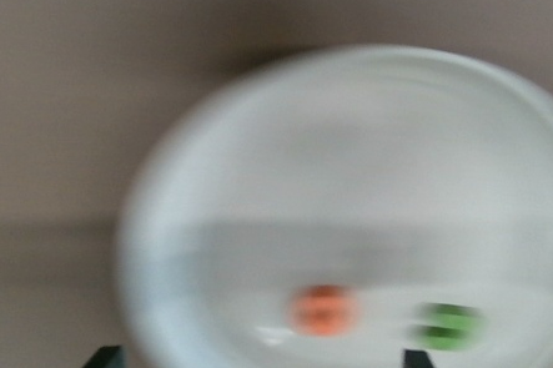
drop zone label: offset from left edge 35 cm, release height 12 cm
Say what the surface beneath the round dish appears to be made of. Possibly wood, but it's blurry
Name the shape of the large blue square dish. It's round and whitish, not a blue square.
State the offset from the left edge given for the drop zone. The drop zone's offset from the left edge is 35 cm.
The beige plate at (397,132): nearer than 4 centimetres to the end effector's fingertips? (yes/no) no
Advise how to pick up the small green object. Close the gripper gently around its sides, since it is small and its firmness is unclear.
